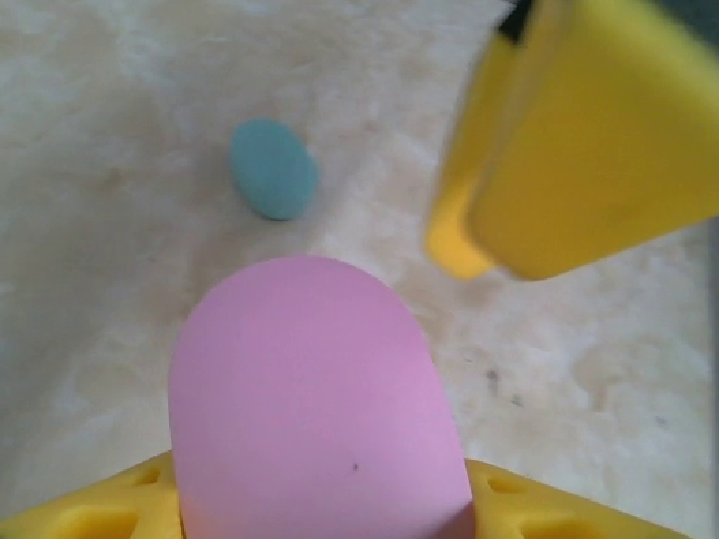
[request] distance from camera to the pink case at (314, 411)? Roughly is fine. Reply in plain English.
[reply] Depth: 73 millimeters.
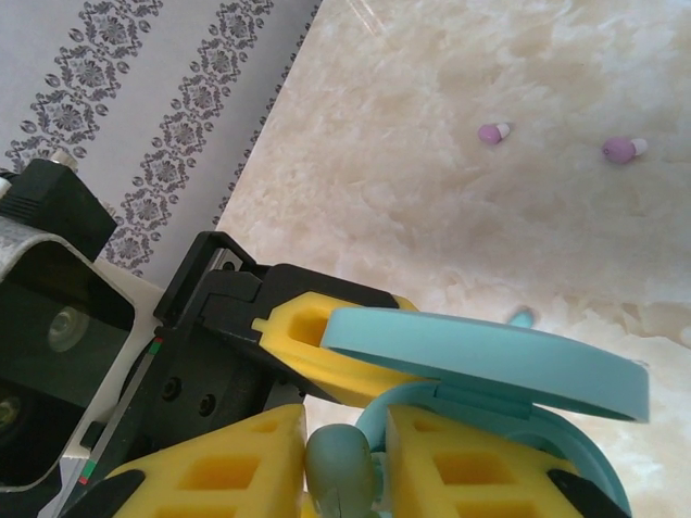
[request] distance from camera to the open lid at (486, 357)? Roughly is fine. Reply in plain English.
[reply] Depth: 64 millimeters.
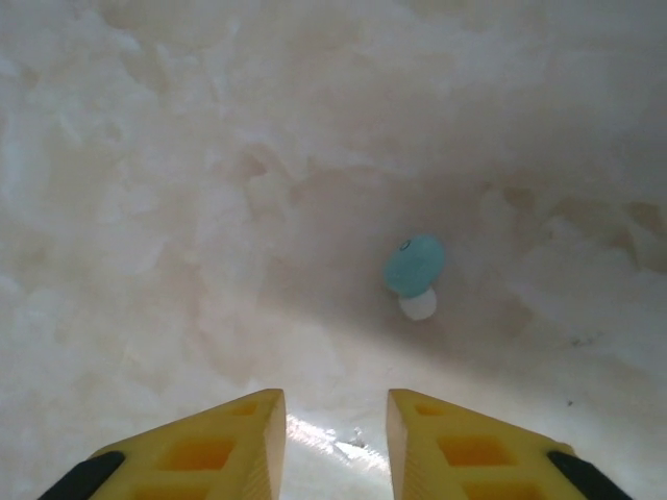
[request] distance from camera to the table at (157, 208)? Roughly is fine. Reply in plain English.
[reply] Depth: 169 millimeters.
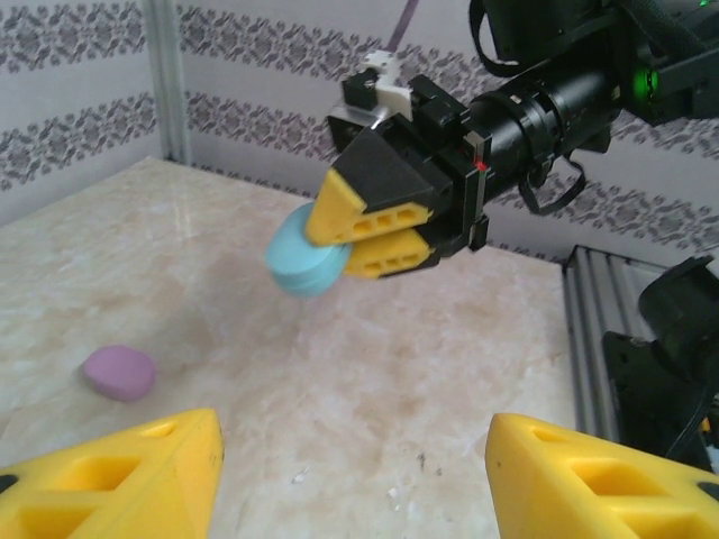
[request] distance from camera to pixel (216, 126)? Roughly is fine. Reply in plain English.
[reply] Depth: 794 millimeters.
